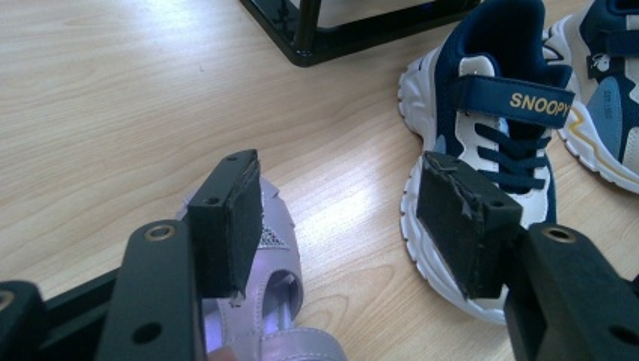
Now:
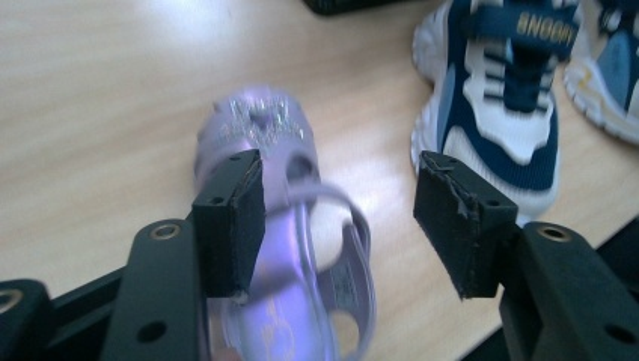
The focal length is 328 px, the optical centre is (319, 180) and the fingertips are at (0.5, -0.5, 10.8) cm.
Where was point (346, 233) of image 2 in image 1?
out of view
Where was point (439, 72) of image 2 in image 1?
[427, 130]
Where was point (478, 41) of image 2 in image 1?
[468, 116]
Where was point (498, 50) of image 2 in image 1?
[490, 125]
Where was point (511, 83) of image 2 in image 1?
[505, 161]
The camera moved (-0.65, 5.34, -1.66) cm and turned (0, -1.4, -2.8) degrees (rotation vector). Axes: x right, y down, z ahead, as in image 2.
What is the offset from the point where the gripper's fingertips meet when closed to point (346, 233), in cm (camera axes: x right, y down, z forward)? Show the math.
Same point in image 1: out of view, so can't triangulate
Estimated depth ≈ 14.2 cm
Right of the camera = (x - centre x) · depth / focal length = (346 - 319) · 14.2 / 328 = 1.2 cm
Down from the camera = (y - centre y) · depth / focal length = (233 - 180) · 14.2 / 328 = 2.3 cm
From the fingertips = (right, down, depth) - fingertips = (1.2, 2.3, 14.2) - (0.5, -0.5, 10.8) = (0.7, 2.8, 3.4) cm
Between the fingers? no
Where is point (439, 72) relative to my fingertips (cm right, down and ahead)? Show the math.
Same point in image 1: (427, 130)
Lens distortion: small
Corrected for the turn = (427, 130) rotated by (0, 1.4, 2.8) degrees = (438, 135)
Shift in y = 135 - 72 = 63 px
Pixels from centre = 135 - 180 = -45 px
Depth = (focal length · move down - pixels from centre · move ahead) / shift = (328 · 5.34 - (-45) · (-1.66)) / 63 = (1751.52 - 74.7) / 63 = 1676.82 / 63 = 26.6 cm
Right of the camera = (x - centre x) · depth / focal length = (439 - 319) · 26.6 / 328 = 9.7 cm
Down from the camera = (y - centre y) · depth / focal length = (72 - 180) · 26.6 / 328 = -8.8 cm
From the fingertips = (right, down, depth) - fingertips = (9.7, -8.8, 26.6) - (0.5, -0.5, 10.8) = (9.2, -8.3, 15.8) cm
Between the fingers? no
